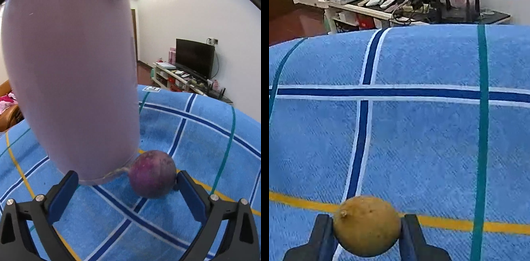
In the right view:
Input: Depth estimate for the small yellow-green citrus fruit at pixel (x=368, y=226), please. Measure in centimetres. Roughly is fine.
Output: 11 centimetres.
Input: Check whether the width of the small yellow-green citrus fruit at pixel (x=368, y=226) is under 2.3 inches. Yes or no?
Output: Yes.
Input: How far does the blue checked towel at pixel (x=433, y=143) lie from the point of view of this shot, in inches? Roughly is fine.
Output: 7 inches.
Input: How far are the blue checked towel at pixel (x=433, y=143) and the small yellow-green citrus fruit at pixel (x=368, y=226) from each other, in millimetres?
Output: 87 millimetres.
